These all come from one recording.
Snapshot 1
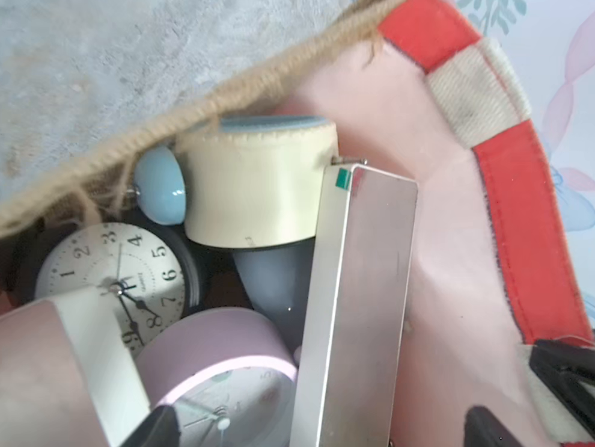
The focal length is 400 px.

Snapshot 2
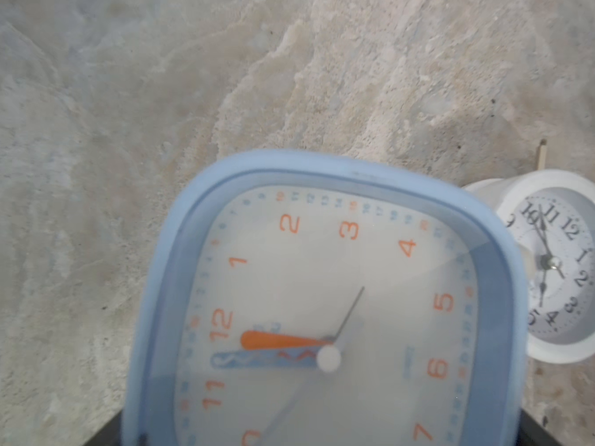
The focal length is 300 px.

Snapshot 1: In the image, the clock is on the left.
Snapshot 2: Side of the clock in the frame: right.
